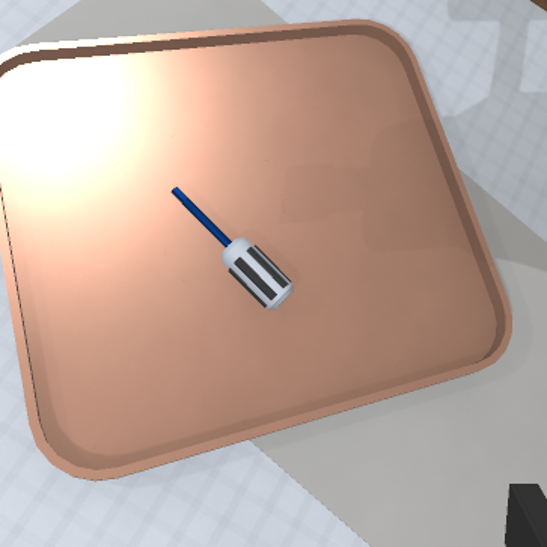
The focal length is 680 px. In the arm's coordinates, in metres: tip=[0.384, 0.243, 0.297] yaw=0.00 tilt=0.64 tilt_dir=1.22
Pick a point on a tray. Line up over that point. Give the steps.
Tray: at (265, 171)
Where the gripper would land if lowered straight down: (163, 504)
Error right in the picture ≈ 0.049 m
Error up in the picture ≈ 0.206 m
Picture right, in the arm's axes = (cos(yaw), sin(yaw)) = (cos(0.00), sin(0.00)) = (1.000, 0.000)
Picture up, in the arm's axes = (-sin(yaw), cos(yaw)) = (0.000, 1.000)
Move = error right × picture right + error up × picture up = 0.049 × (1.000, 0.000) + 0.206 × (0.000, 1.000) = (0.049, 0.206) m
Goal = tip + move = (0.384, 0.243) + (0.049, 0.206) = (0.433, 0.449) m
Distance to move = √(0.049² + 0.206²) = 0.212 m
Lined up before moving (within 0.02 m)? 0.212 ≥ 0.02, so no
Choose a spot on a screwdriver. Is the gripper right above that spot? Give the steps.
Screwdriver: at (246, 262)
Where the gripper would land if lowered straight down: (163, 504)
Error right in the picture ≈ 0.035 m
Error up in the picture ≈ 0.133 m
Picture right, in the arm's axes = (cos(yaw), sin(yaw)) = (cos(0.00), sin(0.00)) = (1.000, 0.000)
Picture up, in the arm's axes = (-sin(yaw), cos(yaw)) = (0.000, 1.000)
Move = error right × picture right + error up × picture up = 0.035 × (1.000, 0.000) + 0.133 × (0.000, 1.000) = (0.035, 0.133) m
Goal = tip + move = (0.384, 0.243) + (0.035, 0.133) = (0.419, 0.376) m
Distance to move = √(0.035² + 0.133²) = 0.138 m
Lined up (within 0.02 m)? 0.138 ≥ 0.02, so no
